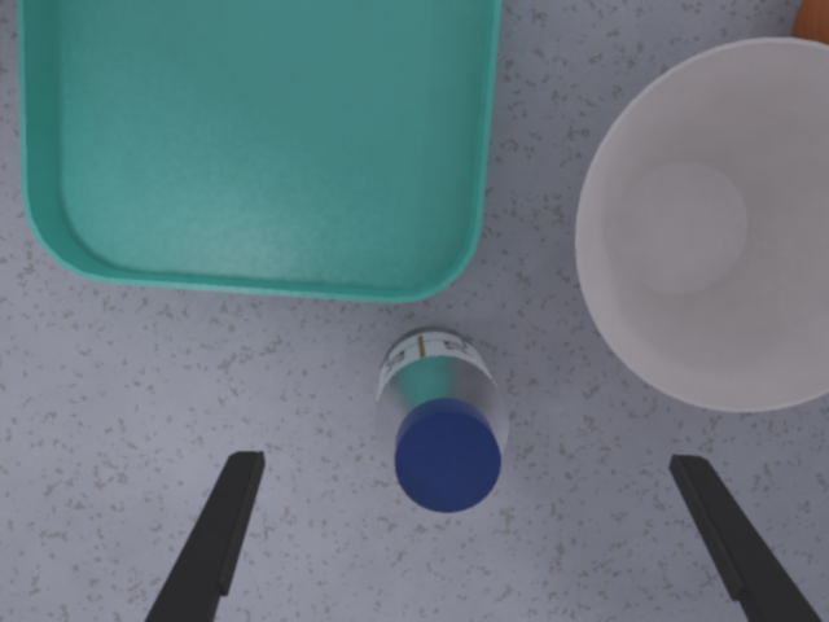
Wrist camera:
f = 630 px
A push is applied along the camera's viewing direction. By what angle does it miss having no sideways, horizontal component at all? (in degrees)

~9°.

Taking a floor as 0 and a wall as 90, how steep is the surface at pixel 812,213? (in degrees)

~60°.

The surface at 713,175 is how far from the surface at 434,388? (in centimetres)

~15.1 cm.

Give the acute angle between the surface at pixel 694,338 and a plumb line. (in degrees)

~30°.

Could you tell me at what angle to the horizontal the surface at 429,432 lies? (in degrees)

~0°.

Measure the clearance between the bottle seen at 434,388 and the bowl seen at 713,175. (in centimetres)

~3.8 cm.

